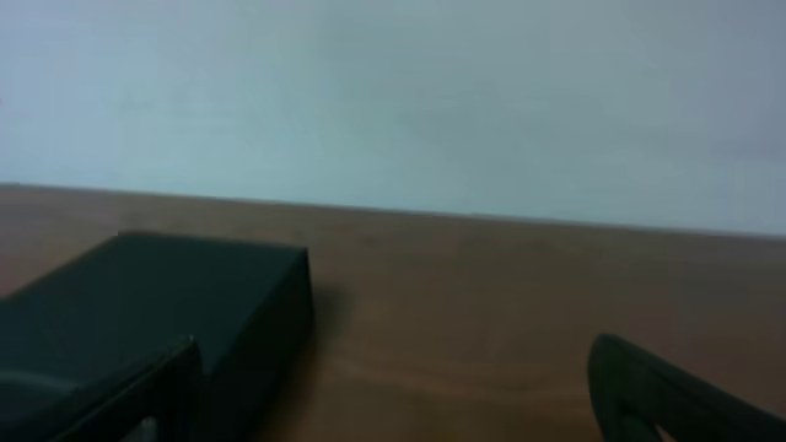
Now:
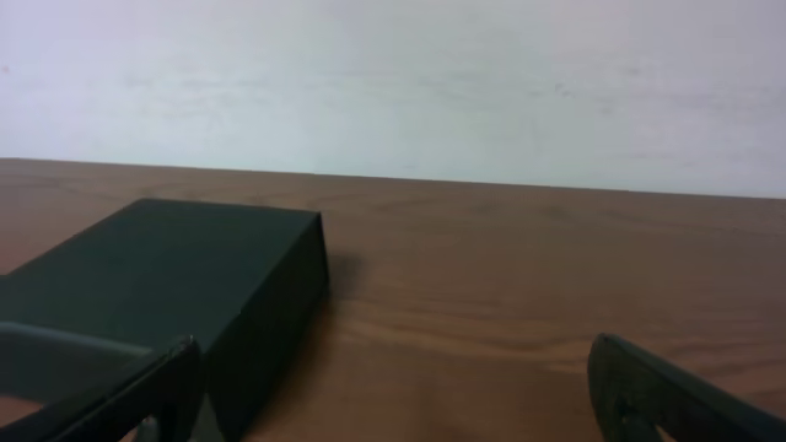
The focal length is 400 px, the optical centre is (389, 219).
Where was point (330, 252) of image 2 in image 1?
[316, 288]
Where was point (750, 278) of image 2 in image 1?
[724, 316]
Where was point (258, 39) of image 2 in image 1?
[249, 74]
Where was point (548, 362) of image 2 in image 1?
[530, 403]
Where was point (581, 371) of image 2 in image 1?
[562, 412]
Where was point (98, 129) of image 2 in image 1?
[85, 156]
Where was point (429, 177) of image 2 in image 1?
[415, 210]
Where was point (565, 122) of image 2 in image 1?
[546, 159]
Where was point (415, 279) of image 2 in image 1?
[400, 315]
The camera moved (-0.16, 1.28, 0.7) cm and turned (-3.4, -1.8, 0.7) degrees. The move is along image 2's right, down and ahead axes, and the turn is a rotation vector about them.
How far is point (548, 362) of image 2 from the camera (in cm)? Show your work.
In image 1: (530, 403)
Lens distortion: small
With the camera's turn undone = (530, 403) rotated by (3.4, 1.8, -0.7) degrees = (543, 375)
Shift in y = 375 − 362 = 13 px
Pixels from centre = 375 − 219 = 156 px
Depth = (focal length × move down − pixels from centre × move ahead) / shift = (400 × 1.28 − 156 × 0.7) / 13 = (512 − 109.2) / 13 = 402.8 / 13 = 31.0 cm
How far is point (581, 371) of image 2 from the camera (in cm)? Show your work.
In image 1: (562, 412)
Lens distortion: small
With the camera's turn undone = (562, 412) rotated by (3.4, 1.8, -0.7) degrees = (575, 384)
Shift in y = 384 − 371 = 13 px
Pixels from centre = 384 − 219 = 165 px
Depth = (focal length × move down − pixels from centre × move ahead) / shift = (400 × 1.28 − 165 × 0.7) / 13 = (512 − 115.5) / 13 = 396.5 / 13 = 30.5 cm
